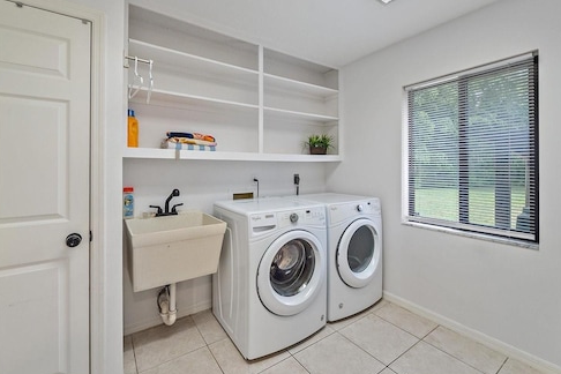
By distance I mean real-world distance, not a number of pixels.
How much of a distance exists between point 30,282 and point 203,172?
129 cm

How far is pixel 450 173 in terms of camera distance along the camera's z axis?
2.06 metres

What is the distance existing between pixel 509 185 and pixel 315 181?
1781mm

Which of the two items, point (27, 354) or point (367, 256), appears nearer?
point (27, 354)

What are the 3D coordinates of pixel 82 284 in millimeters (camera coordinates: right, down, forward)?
(-1015, 494, 1403)

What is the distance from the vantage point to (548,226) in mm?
1554

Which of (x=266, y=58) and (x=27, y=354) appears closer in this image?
(x=27, y=354)

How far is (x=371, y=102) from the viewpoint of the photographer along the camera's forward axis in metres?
2.52

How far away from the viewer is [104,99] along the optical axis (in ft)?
4.51

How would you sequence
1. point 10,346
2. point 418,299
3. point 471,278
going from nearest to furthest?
1. point 10,346
2. point 471,278
3. point 418,299

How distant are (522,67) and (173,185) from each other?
2708 millimetres

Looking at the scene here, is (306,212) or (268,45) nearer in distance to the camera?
(306,212)

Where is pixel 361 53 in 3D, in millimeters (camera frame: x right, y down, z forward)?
(828, -1356, 2500)

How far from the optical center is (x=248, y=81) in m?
2.47

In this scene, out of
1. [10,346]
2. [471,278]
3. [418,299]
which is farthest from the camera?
[418,299]

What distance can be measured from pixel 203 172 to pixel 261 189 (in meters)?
0.61

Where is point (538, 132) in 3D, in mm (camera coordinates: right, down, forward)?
(1649, -355, 1564)

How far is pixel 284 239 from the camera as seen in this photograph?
1.81m

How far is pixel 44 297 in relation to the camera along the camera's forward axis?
4.37ft

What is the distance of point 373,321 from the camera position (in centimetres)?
220

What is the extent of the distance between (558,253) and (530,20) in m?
1.47

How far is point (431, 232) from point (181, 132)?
225cm

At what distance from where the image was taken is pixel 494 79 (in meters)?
1.77
